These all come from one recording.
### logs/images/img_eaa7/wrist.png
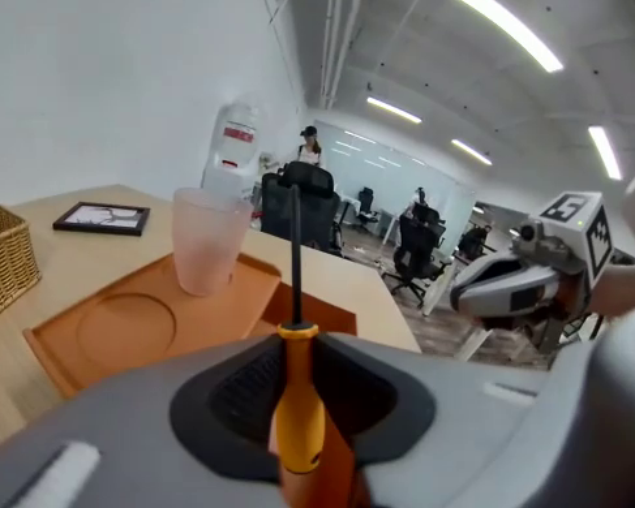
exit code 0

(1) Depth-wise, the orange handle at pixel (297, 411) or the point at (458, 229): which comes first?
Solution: orange handle at pixel (297, 411)
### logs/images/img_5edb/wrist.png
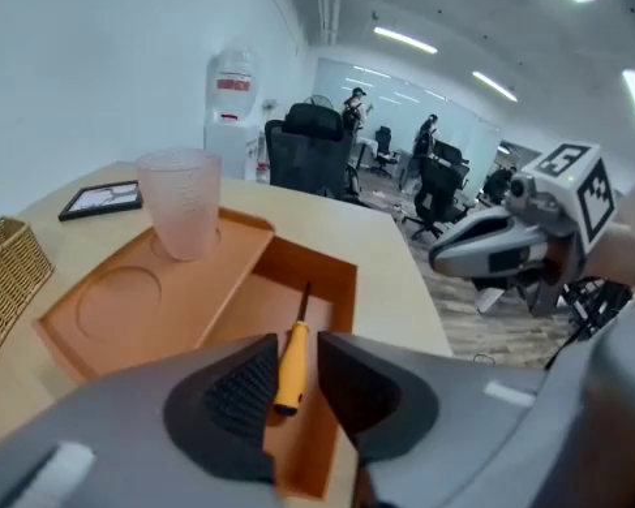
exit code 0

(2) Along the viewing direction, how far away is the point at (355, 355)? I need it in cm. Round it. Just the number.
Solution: 8
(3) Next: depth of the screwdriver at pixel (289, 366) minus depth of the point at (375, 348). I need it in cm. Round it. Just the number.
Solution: 9
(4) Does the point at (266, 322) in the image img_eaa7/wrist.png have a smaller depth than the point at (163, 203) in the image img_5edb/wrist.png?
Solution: no
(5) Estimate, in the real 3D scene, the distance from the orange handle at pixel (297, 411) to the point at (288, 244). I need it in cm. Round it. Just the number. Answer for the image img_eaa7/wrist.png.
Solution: 49
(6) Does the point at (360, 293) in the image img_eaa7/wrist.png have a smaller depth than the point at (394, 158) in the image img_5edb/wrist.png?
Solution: yes
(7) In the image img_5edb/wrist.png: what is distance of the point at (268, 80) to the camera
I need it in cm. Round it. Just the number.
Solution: 170
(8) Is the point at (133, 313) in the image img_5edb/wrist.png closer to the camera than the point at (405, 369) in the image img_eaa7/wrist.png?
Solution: no
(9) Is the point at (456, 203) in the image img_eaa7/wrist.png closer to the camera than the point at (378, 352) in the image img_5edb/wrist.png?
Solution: no
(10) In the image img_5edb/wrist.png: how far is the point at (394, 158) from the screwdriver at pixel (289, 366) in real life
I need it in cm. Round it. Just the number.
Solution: 501
